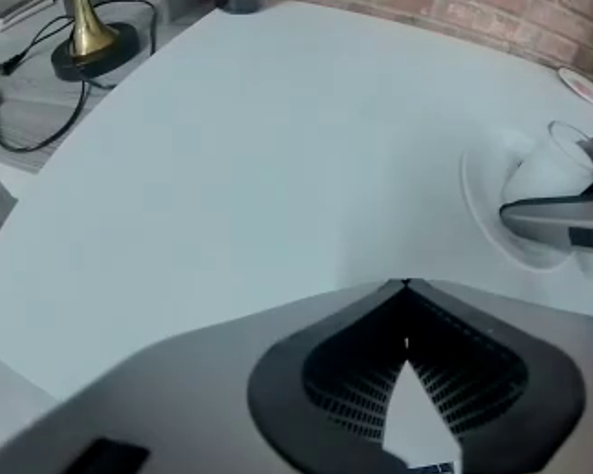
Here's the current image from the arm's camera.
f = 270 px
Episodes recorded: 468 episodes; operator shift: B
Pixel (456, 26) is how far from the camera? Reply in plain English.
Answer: Estimated at 35.7 centimetres.
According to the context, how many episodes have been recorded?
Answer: 468 episodes
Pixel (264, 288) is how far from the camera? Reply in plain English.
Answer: Maybe 17.6 centimetres.
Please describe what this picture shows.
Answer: The picture shows a white tabletop seen from a gripper-mounted camera, with a white cup on a saucer at the right beside a gripper finger, a gold-coloured stand on a black base at the top left, and a brick surface in the background.
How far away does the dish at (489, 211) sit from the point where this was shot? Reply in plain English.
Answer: Its depth is about 18.7 centimetres.
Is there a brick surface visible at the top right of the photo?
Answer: Yes, a brick surface is visible at the top right.
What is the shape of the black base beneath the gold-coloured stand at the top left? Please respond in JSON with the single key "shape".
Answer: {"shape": "round"}
